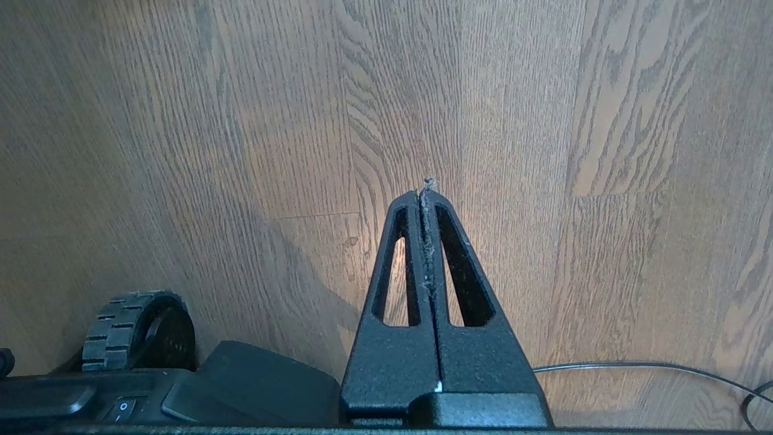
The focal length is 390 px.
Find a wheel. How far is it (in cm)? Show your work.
Position in the image: (141, 331)
Edge pixels: (88, 331), (193, 329)
Size in the image = sqrt((193 - 88)**2 + (331 - 329)**2) = 105 px
True size ~ 12.2 cm
Depth = focal length * true size / size in the image = 390 * 12.2 / 105 = 45.3 cm
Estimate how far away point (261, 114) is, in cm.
43.6
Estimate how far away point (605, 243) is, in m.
0.49
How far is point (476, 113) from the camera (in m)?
0.43
